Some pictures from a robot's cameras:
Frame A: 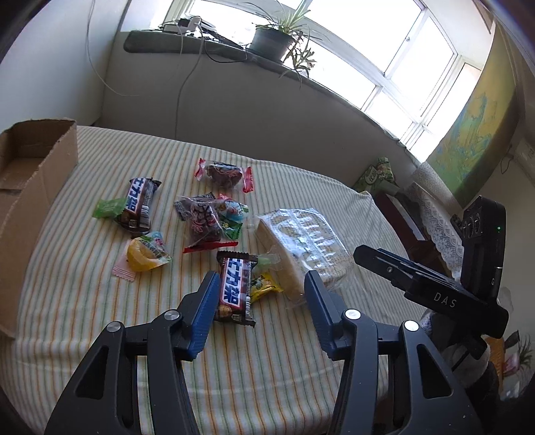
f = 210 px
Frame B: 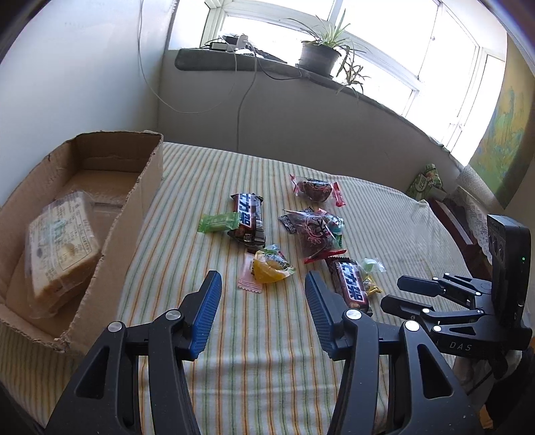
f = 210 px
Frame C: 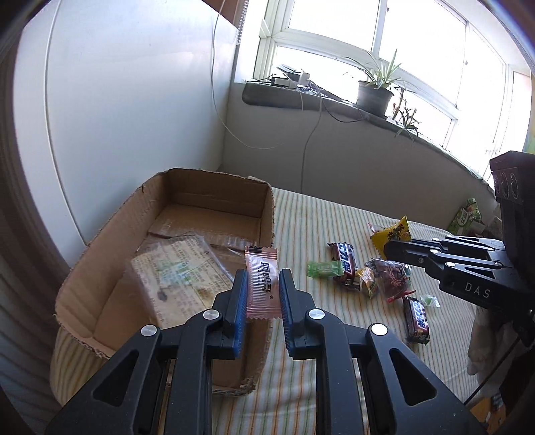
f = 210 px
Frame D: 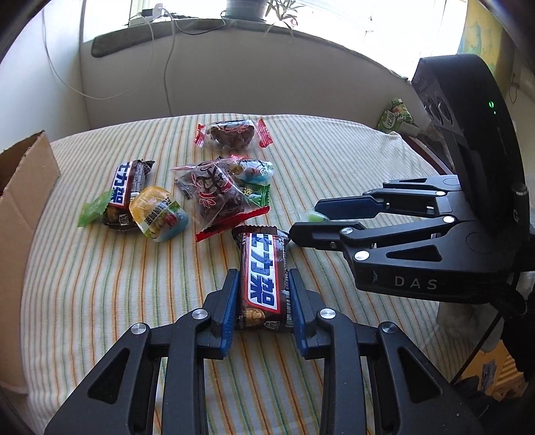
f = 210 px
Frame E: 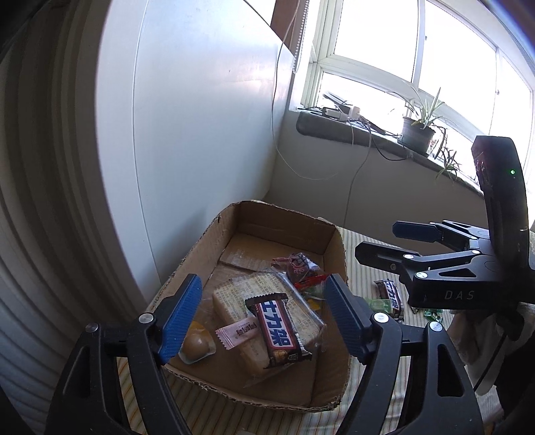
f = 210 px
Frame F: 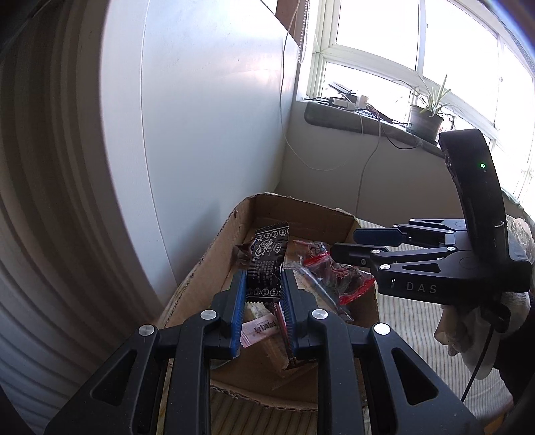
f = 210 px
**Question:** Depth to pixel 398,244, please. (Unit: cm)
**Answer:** 16.6

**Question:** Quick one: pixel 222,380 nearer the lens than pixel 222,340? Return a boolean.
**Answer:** false

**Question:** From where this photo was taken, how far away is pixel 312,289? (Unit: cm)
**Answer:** 19.2

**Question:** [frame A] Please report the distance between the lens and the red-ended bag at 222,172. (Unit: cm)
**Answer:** 26.4

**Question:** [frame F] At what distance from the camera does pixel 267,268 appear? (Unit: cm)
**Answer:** 11.7

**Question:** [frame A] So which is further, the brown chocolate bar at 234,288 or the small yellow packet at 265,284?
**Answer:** small yellow packet

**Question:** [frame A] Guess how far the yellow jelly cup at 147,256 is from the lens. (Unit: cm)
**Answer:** 15.5

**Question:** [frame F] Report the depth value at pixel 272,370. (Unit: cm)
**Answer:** 15.3

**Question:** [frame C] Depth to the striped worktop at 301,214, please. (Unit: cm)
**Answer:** 34.7

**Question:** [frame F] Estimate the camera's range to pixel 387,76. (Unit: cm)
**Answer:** 90.2

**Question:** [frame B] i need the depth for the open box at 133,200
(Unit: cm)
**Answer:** 14.6

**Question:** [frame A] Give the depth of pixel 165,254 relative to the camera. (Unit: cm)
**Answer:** 16.9

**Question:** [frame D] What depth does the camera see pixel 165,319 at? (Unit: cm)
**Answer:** 9.9

